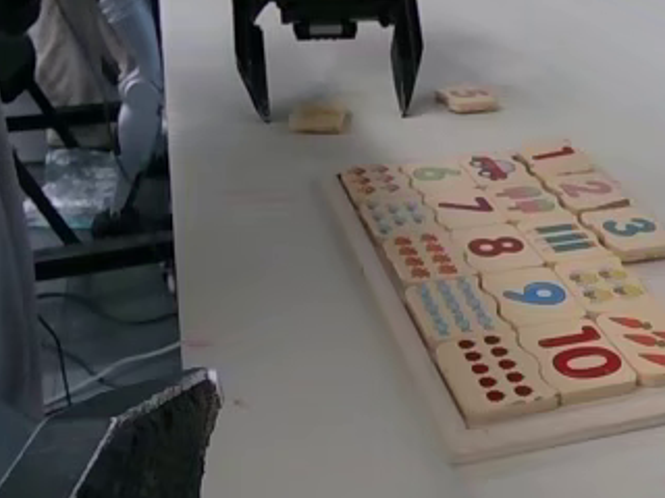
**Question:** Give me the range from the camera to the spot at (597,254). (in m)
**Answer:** The camera is 0.301 m from the spot at (597,254).

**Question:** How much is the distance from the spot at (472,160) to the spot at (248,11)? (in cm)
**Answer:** Roughly 16.2 cm.

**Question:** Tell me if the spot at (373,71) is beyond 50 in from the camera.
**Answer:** no

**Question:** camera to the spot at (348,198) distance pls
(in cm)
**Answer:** 36.6 cm.

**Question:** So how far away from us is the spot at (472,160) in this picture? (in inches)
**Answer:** It's about 15.2 in away.

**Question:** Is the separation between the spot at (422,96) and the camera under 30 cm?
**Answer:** no

